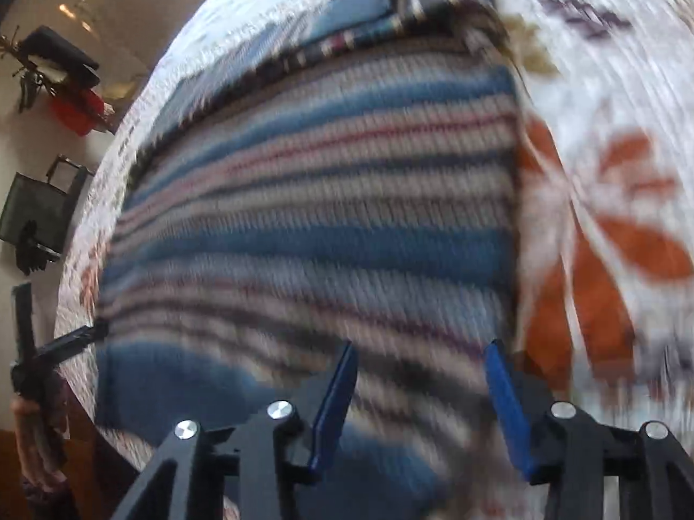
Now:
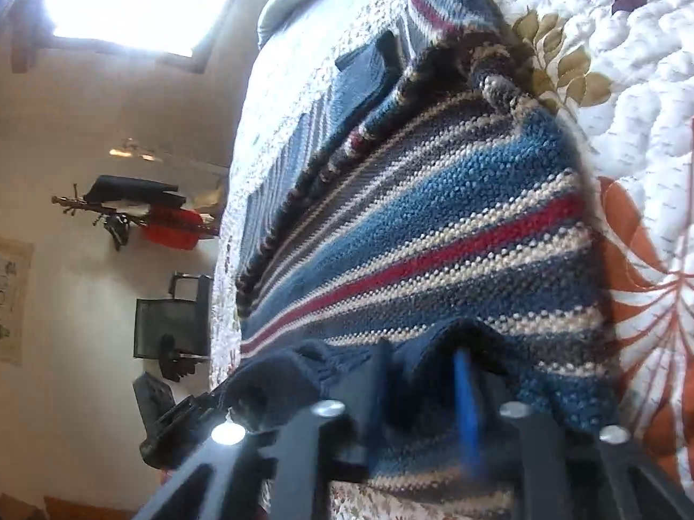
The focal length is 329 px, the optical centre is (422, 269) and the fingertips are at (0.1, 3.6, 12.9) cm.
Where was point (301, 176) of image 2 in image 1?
[266, 58]
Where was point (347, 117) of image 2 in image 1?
[333, 27]
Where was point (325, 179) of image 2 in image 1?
[288, 67]
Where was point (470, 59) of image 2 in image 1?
[465, 21]
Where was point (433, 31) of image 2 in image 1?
out of view
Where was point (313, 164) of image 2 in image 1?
[282, 51]
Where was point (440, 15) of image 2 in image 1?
out of view
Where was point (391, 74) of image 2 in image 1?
[388, 11]
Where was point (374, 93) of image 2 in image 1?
[367, 18]
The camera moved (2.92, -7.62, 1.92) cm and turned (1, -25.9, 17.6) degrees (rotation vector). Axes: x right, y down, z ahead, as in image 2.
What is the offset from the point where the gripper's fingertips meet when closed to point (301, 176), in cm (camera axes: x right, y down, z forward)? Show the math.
In image 1: (266, 58)
Lens distortion: too large to triangulate
Depth by eye ≈ 28.4 cm
Right of the camera ≈ -11.3 cm
Down from the camera ≈ -8.7 cm
Offset = (right, down, depth) − fingertips = (-11.3, -8.7, 28.4) − (0.1, 3.6, 12.9) = (-11.4, -12.3, 15.5) cm
Would closing now pinch that exact spot? no
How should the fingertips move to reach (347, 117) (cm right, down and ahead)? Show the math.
In image 1: (333, 27)
Lens distortion: too large to triangulate
Depth by eye ≈ 25.1 cm
Right of the camera ≈ -6.4 cm
Down from the camera ≈ -12.8 cm
Offset = (right, down, depth) − fingertips = (-6.4, -12.8, 25.1) − (0.1, 3.6, 12.9) = (-6.5, -16.4, 12.2) cm
Would closing now pinch that exact spot? no
